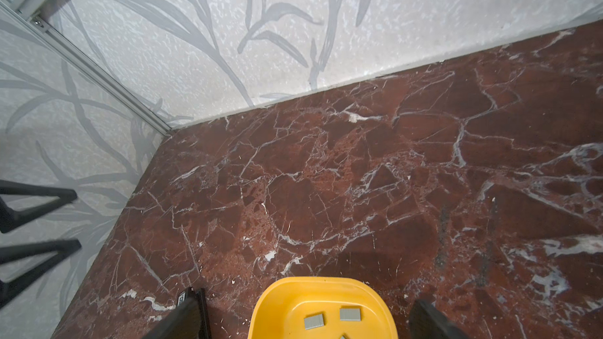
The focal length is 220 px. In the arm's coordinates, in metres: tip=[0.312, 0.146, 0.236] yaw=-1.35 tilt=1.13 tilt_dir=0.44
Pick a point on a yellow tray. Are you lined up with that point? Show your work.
Yellow tray: at (297, 297)
Going straight down, the gripper lands at: (381, 334)
Offset right in the picture ≈ -0.100 m
Offset up in the picture ≈ 0.042 m
Picture right, in the arm's axes = (cos(yaw), sin(yaw)) = (cos(-1.35), sin(-1.35)) = (0.219, -0.976)
Picture up, in the arm's axes = (-sin(yaw), cos(yaw)) = (0.976, 0.219)
Move = offset right * picture right + offset up * picture up = -0.100 * (0.219, -0.976) + 0.042 * (0.976, 0.219) = (0.019, 0.107) m
New position = tip + move = (0.312, 0.146) + (0.019, 0.107) = (0.331, 0.253) m
Distance to move = sqrt(0.019^2 + 0.107^2) = 0.109 m
Lined up (within 0.02 m)? 0.109 >= 0.02, so no
